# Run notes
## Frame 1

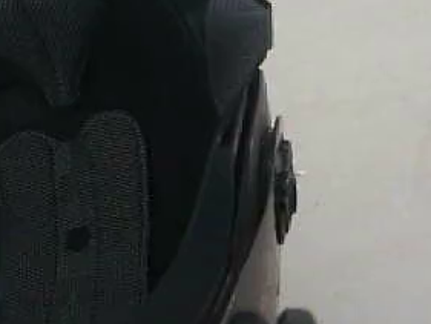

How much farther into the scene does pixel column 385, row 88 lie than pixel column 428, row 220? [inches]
~3.8 inches

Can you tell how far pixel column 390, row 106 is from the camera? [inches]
~17.1 inches

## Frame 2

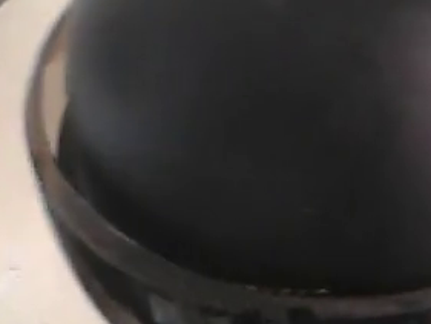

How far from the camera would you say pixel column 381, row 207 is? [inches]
~6.9 inches

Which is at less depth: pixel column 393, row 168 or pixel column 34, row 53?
pixel column 393, row 168

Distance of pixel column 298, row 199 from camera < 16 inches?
yes

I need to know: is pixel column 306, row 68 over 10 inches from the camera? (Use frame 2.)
no

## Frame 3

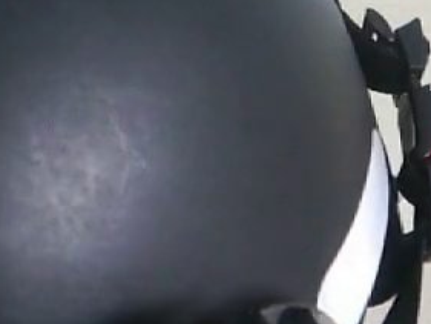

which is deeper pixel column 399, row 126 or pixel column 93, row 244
pixel column 399, row 126

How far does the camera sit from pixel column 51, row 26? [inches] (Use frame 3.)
~4.3 inches

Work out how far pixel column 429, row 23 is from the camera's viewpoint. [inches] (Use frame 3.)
~22.5 inches

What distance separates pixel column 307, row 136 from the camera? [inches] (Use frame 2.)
~7.0 inches

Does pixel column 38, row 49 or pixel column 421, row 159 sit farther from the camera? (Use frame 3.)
pixel column 421, row 159

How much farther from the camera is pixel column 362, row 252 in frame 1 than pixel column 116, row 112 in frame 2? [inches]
5.6 inches

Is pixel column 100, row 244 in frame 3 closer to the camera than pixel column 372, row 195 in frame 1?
yes

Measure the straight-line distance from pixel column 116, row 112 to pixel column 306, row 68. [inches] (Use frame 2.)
~2.3 inches

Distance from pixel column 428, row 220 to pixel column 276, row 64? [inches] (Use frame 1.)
~7.5 inches

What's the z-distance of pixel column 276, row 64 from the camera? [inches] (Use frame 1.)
~20.0 inches

